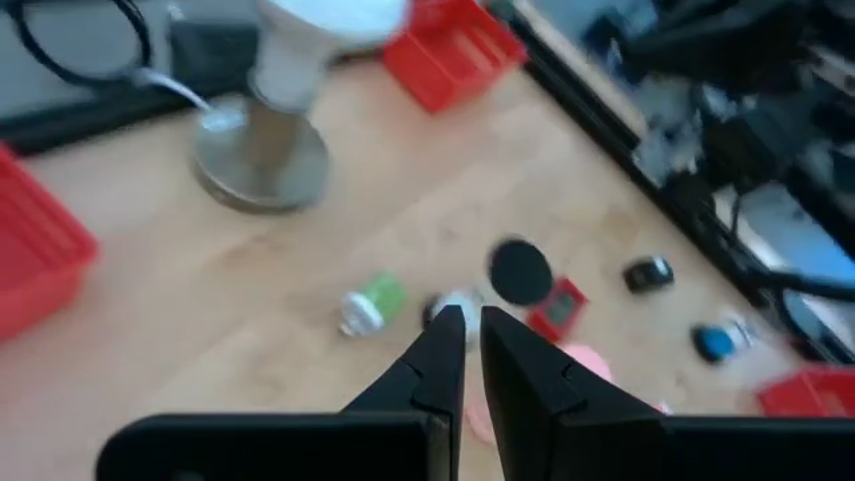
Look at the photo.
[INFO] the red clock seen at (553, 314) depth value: 377 millimetres
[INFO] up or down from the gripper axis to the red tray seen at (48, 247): down
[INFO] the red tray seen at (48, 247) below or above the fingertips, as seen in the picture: above
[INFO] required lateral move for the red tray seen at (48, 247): left
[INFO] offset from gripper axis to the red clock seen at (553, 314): right: 96 millimetres / down: 130 millimetres
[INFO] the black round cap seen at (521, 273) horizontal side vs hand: right
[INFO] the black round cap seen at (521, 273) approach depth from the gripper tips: 273 millimetres
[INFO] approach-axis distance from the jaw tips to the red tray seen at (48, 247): 115 millimetres
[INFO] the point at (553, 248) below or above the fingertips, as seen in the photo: above
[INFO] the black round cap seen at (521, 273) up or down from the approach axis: down
